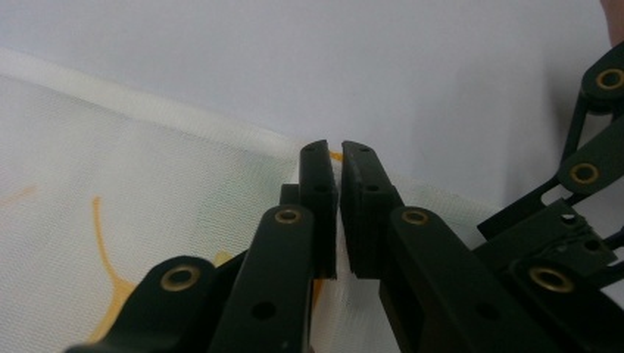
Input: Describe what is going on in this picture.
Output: The black fingers of a gripper are nearly closed at the edge of a thin, white, mesh-like fabric with orange and yellow markings. The fabric has a pale band along its edge and lies on a plain, pale surface. A bit of something skin-coloured shows in the top right corner.
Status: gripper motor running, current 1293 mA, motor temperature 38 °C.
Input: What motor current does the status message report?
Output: 1293 mA
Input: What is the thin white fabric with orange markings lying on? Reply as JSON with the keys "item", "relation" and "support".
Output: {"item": "white fabric", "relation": "on", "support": "plain pale surface"}
Input: Tell me how far it is between the white cloth @ [147, 221] and point [539, 15].
Output: 8.2 inches
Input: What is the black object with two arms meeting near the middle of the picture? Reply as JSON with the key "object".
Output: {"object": "gripper"}
